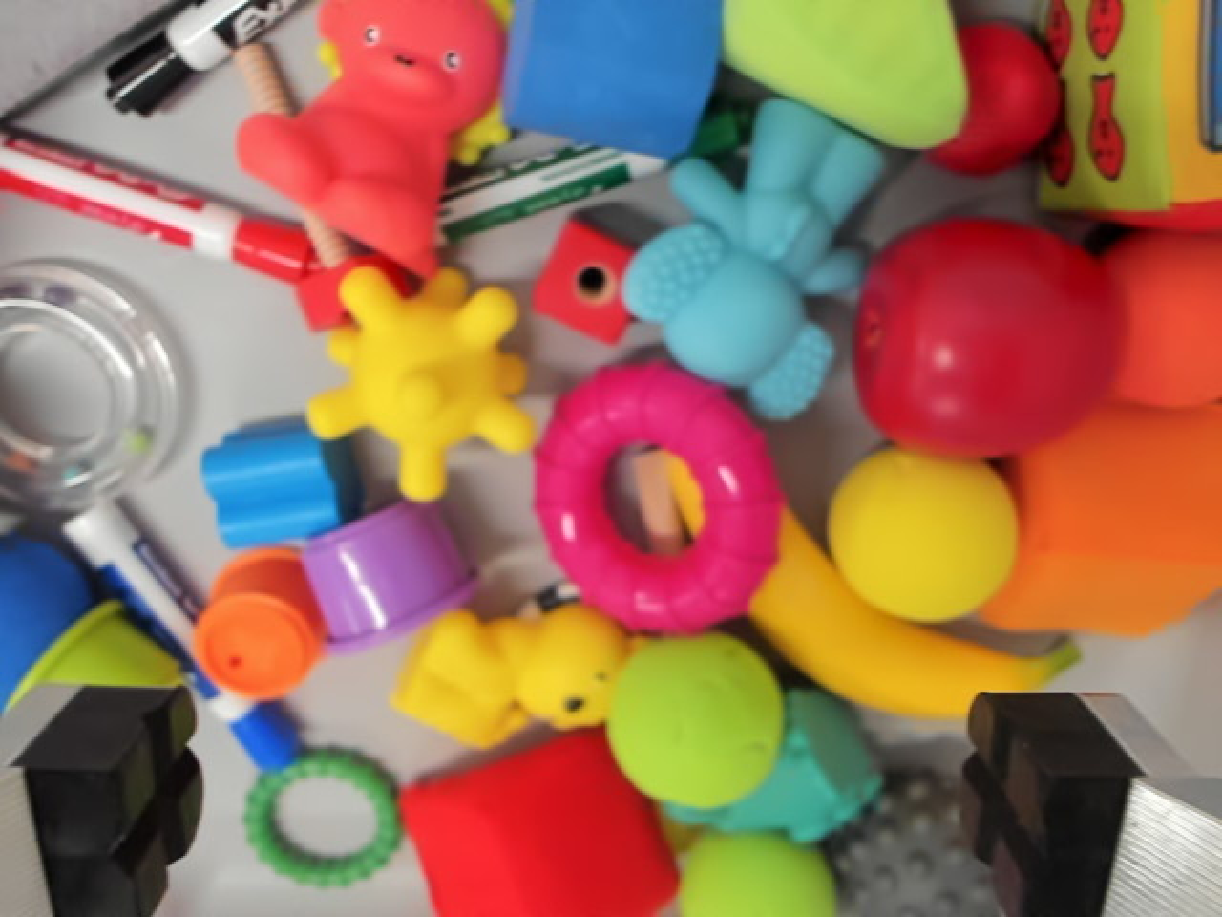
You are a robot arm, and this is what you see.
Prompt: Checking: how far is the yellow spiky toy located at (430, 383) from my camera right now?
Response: That's 11.4 inches.

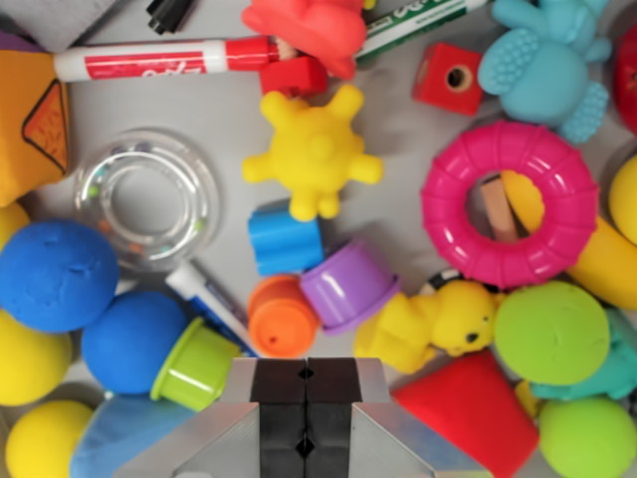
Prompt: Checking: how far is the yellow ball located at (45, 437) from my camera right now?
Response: That's 12.5 inches.

